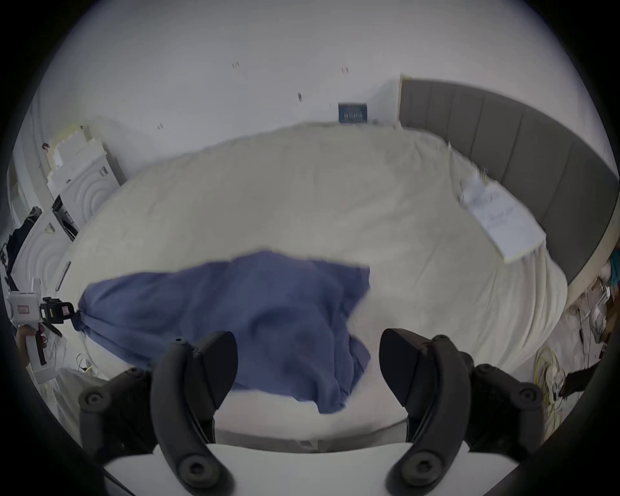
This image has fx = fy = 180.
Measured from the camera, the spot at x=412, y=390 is 62 mm away.
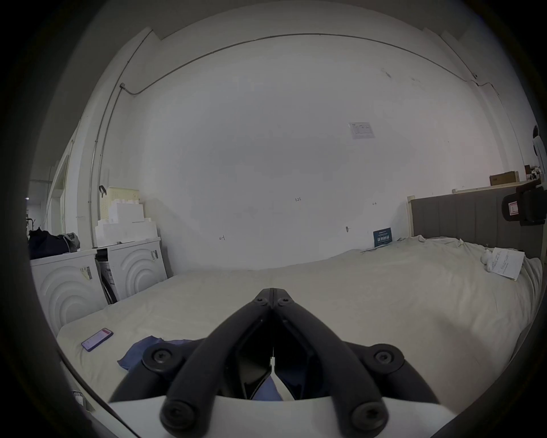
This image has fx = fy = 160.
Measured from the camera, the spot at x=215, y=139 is 1259 mm away.
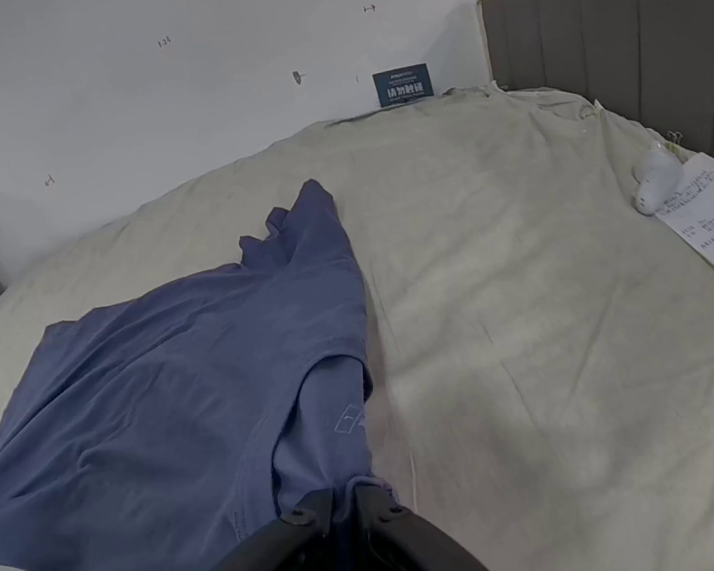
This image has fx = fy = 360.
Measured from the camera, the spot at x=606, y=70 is 478 mm away.
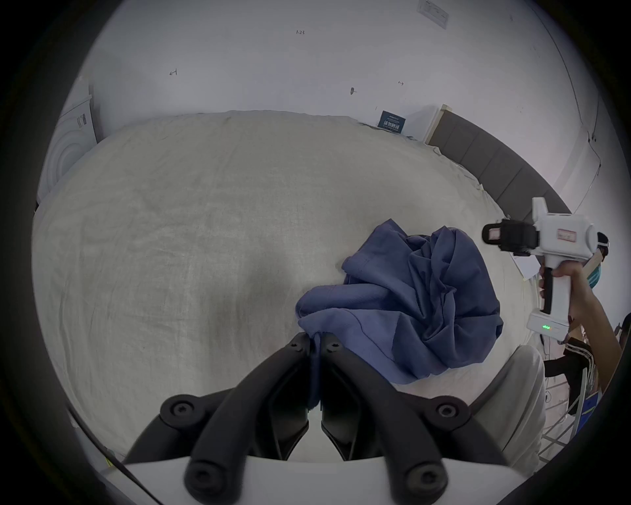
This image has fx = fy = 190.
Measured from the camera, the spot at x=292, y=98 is 757 mm away.
